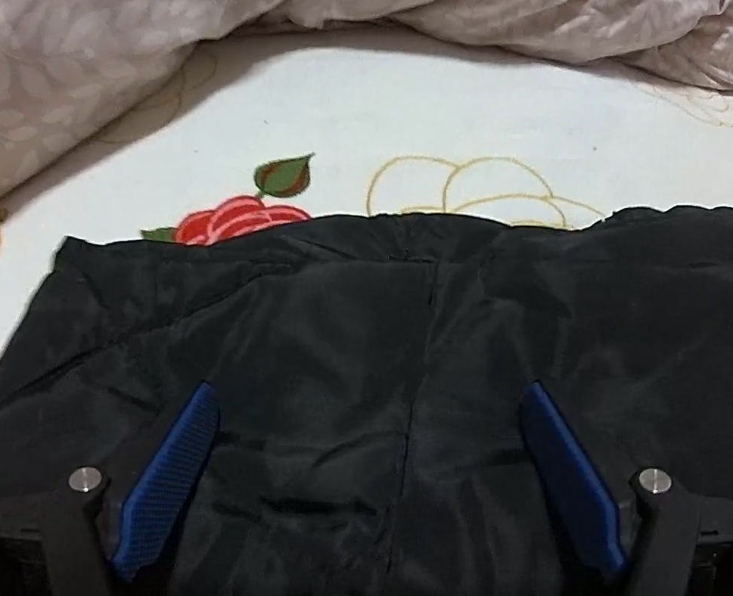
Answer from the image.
please estimate depth for pixel (576, 1)
In cm, please. Number only.
32.9
Tell me which of pixel (482, 513) and pixel (551, 156) is more distant from the lens.
pixel (551, 156)
Pixel (591, 152) is how far from the camera? In cm, please. Number only.
31.4
Tell me if pixel (249, 466) is farther away than pixel (691, 231). Write 1 for yes and 0 for no.
0
What is the distance between the camera and pixel (268, 447)? In cm, please. Number only.
11.1
